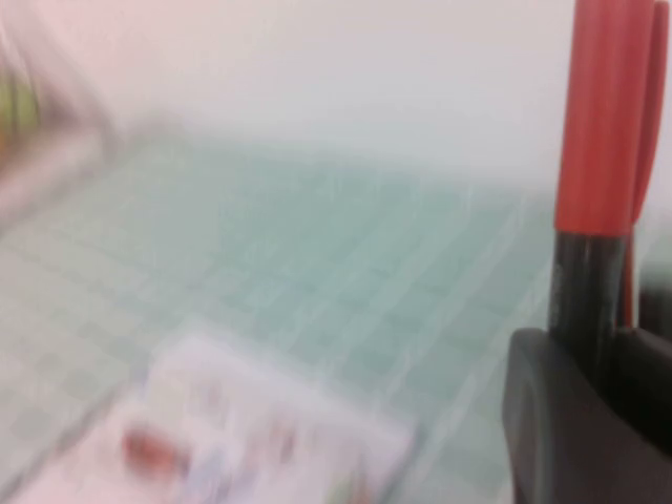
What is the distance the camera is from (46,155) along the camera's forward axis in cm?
85.4

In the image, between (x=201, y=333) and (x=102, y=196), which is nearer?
(x=201, y=333)

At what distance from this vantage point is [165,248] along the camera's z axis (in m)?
0.650

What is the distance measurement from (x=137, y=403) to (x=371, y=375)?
172 millimetres

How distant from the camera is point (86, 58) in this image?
33.13 inches

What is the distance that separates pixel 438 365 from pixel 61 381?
295 millimetres

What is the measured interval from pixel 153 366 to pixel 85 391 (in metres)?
0.054

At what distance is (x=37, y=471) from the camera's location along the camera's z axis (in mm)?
429

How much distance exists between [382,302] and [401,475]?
166 mm

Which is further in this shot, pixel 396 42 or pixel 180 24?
pixel 180 24

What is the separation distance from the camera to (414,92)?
569mm

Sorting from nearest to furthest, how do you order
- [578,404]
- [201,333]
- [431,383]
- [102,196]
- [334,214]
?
[578,404]
[431,383]
[201,333]
[334,214]
[102,196]

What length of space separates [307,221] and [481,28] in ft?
0.803

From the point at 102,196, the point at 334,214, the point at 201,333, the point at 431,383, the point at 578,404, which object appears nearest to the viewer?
the point at 578,404

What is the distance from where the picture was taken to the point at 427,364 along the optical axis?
440 mm

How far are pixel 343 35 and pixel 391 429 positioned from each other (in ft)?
1.182

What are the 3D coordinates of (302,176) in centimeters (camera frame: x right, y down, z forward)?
(-2.8, -9.4, 71.9)

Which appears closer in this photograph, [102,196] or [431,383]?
[431,383]

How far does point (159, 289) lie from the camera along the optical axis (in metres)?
0.590

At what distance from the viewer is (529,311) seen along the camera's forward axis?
1.531ft

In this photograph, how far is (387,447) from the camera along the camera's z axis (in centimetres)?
38.7

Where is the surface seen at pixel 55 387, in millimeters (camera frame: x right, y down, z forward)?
(-213, 101, 500)

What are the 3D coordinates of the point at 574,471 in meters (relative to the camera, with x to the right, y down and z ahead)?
(0.027, 0.023, 0.070)
